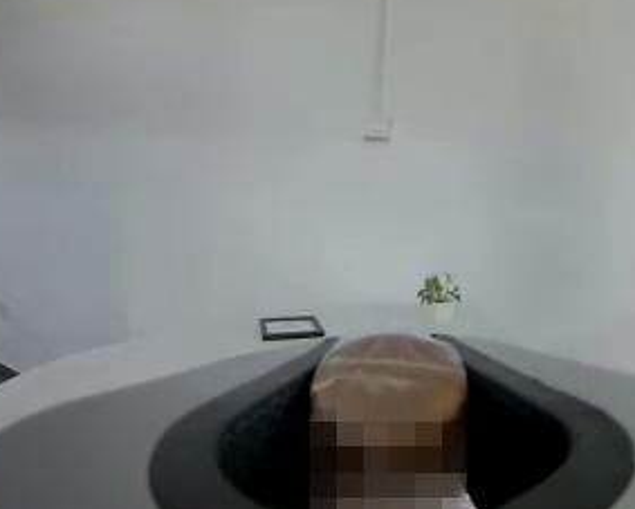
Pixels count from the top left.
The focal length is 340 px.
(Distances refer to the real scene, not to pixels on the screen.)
Query: Judging from the image, how far is point <335, 265> from point <631, 14>?
Result: About 161 centimeters.
Query: What is the distance between point <456, 324> and point <479, 151>, measured point to point?
Result: About 58 centimeters.
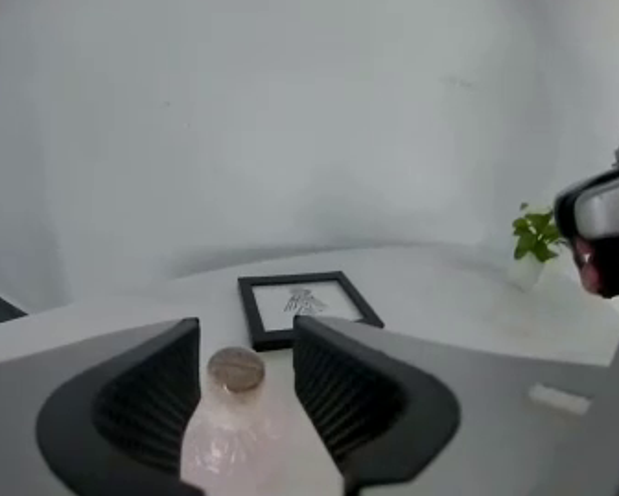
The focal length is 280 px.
Query: Judging from the image, how far is point <503, 118> from point <308, 235>?
Result: About 48 centimeters.
Query: What is the distance between point <118, 224> and point <327, 310>, measured point to point?
Result: About 60 centimeters.
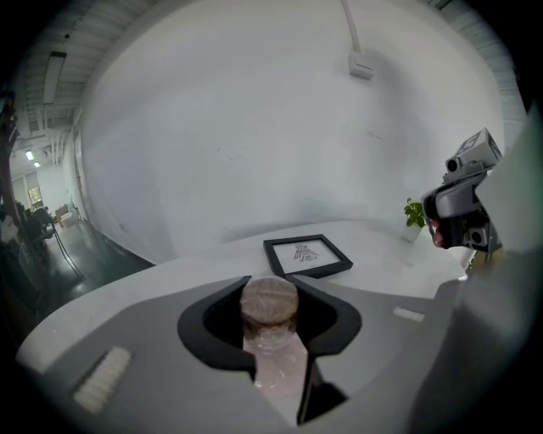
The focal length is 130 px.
Query: Judging from the image, how far is point <227, 235> from point <215, 200>?
Result: About 18 centimeters.
Query: What is the distance between point <369, 129> and point <277, 137>, measured point to point?
Result: About 34 centimeters.
